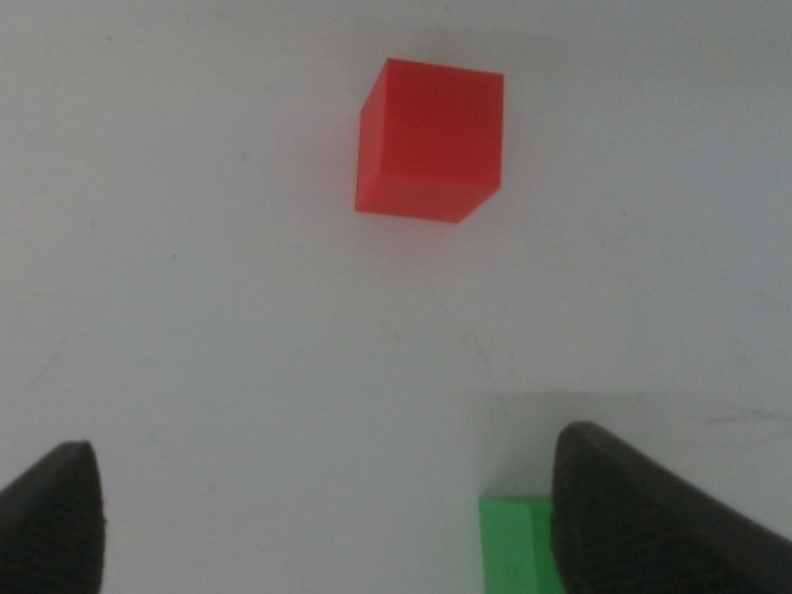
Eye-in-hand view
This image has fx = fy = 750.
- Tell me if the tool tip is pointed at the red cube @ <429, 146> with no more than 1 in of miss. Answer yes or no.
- no
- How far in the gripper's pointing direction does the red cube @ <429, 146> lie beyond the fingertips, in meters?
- About 0.205 m along the axis.
